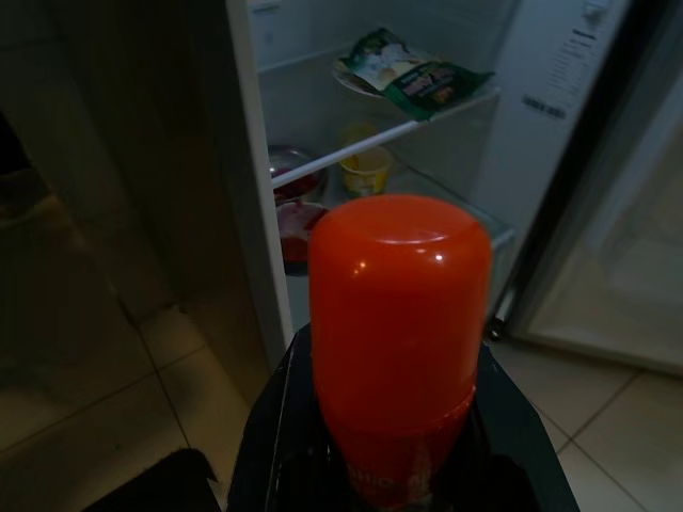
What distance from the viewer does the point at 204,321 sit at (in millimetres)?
814

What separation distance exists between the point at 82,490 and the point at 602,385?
1.04 meters

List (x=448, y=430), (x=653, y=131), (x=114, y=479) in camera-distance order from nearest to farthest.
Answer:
(x=448, y=430) < (x=653, y=131) < (x=114, y=479)

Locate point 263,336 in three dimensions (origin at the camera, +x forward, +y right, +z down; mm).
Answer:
(453, -84, 90)

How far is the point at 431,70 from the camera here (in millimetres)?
650

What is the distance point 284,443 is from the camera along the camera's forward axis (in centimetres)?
6.6

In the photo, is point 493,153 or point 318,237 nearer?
point 318,237

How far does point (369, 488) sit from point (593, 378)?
3.292ft

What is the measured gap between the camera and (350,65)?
0.65 meters

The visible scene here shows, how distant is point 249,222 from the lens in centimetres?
33.9

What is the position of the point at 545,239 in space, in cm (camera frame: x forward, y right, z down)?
(75.0, 35.4, -2.0)

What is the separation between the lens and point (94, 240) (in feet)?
2.82

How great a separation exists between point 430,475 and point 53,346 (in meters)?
1.15

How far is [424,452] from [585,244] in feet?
2.42

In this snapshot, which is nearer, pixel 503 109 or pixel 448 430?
pixel 448 430

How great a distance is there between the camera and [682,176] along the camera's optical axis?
0.58 metres

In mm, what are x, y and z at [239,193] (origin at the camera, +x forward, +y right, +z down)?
(320, -77, -43)

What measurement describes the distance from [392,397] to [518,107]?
717 millimetres

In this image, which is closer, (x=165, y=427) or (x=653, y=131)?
(x=653, y=131)

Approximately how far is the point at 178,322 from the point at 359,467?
3.414ft

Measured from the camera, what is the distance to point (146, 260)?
0.94 m

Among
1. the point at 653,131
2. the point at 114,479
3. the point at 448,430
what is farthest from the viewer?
the point at 114,479

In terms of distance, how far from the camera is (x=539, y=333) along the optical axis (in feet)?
2.87
